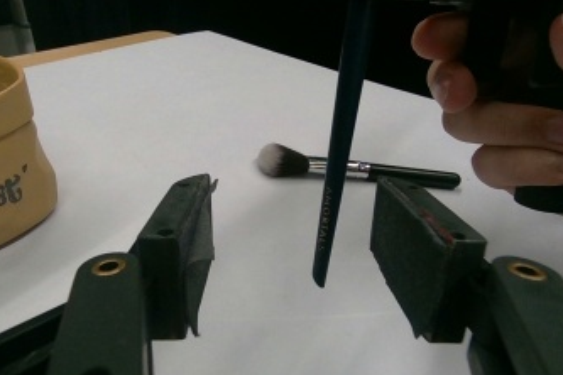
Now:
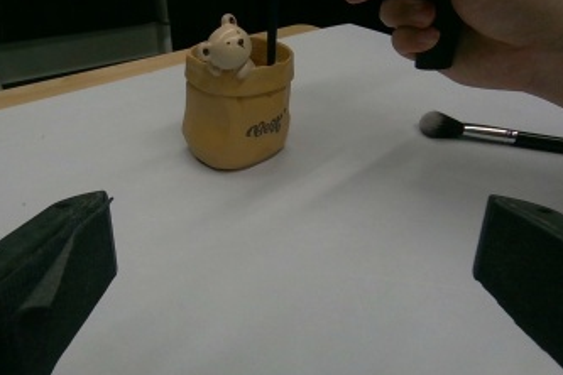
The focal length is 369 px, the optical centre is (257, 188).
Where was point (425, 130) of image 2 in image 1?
[264, 169]
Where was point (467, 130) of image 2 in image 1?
[313, 166]
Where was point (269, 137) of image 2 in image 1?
[0, 212]
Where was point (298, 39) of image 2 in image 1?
[142, 48]
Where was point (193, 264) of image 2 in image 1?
out of view
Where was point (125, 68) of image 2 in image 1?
out of view
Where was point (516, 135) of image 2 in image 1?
[369, 169]
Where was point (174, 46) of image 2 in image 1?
[38, 49]
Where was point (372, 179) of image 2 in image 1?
hidden
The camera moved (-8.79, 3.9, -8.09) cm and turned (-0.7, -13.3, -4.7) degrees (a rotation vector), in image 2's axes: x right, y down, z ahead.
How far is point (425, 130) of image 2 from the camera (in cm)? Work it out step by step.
Match in image 1: (264, 169)
Lens distortion: small
Corrected for the turn = (264, 169) rotated by (0.7, 13.3, 4.7) degrees = (353, 168)
Disparity in x = 353 - 425 = -72 px
Pixels from centre = 353 - 257 = 96 px
Depth = (focal length * move right - pixels from centre * move ahead) / disparity = (369 * (-8.79) - 96 * (-8.09)) / (-72) = (-3243.51 - (-776.64)) / (-72) = -2466.87 / (-72) = 34.3 cm
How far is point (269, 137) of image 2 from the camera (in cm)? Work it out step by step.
Match in image 1: (0, 212)
Lens distortion: small
Corrected for the turn = (0, 212) rotated by (0.7, 13.3, 4.7) degrees = (110, 190)
Disparity in x = 110 - 269 = -159 px
Pixels from centre = 110 - 257 = -147 px
Depth = (focal length * move right - pixels from centre * move ahead) / disparity = (369 * (-8.79) - (-147) * (-8.09)) / (-159) = (-3243.51 - 1189.23) / (-159) = -4432.74 / (-159) = 27.9 cm
